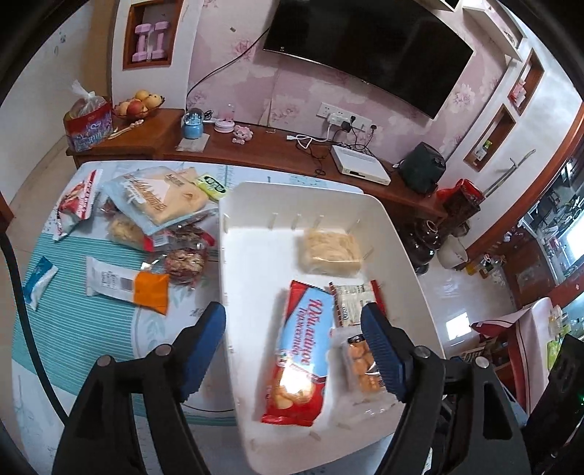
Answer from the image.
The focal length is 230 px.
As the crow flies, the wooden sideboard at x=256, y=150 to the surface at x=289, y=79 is 18 in.
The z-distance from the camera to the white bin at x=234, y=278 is 11 in.
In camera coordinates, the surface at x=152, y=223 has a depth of 9 in.
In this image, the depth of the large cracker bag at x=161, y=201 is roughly 10 in.
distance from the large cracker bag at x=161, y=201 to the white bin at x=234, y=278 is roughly 6 in
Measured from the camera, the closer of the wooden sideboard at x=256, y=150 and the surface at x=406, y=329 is the surface at x=406, y=329.
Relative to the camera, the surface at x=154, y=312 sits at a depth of 9 in.
